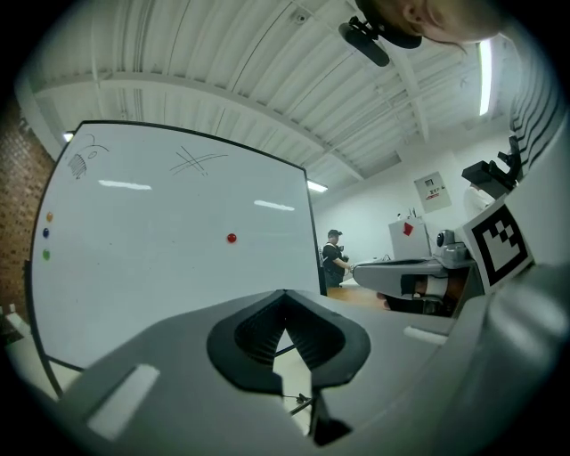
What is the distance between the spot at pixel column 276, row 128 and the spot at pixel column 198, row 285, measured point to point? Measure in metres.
The spot at pixel column 276, row 128 and the spot at pixel column 198, row 285 sit about 2.02 metres from each other.

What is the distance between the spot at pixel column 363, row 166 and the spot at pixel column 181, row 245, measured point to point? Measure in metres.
The spot at pixel column 363, row 166 and the spot at pixel column 181, row 245 sit about 3.51 metres from each other.

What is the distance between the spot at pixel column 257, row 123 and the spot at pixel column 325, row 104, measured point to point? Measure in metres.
The spot at pixel column 257, row 123 and the spot at pixel column 325, row 104 sit about 0.93 metres from each other.

